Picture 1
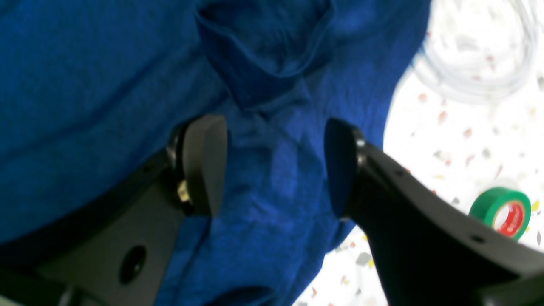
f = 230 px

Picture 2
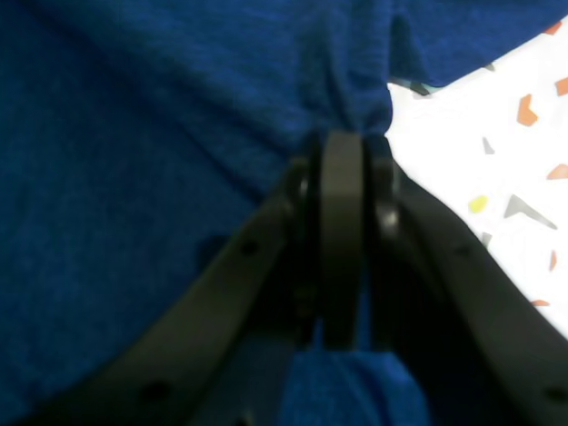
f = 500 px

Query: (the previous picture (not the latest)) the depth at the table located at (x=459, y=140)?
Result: I'd say 7.5 inches.
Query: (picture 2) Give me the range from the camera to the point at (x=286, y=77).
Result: 6.5 inches or so.
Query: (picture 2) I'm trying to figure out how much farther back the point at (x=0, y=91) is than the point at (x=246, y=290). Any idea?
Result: About 3.9 inches.
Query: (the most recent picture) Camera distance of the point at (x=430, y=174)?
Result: I'd estimate 7.5 inches.
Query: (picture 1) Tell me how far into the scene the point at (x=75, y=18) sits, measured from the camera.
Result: 5.8 inches.
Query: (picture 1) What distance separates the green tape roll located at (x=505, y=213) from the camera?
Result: 7.7 inches.
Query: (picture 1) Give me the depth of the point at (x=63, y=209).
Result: Its depth is about 6.7 inches.
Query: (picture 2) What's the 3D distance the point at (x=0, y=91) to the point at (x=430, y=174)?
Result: The distance is about 6.0 inches.
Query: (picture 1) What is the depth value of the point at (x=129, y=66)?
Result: It's about 6.2 inches away.
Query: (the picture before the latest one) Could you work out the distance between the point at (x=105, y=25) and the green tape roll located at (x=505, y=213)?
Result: Around 13.3 inches, point to point.
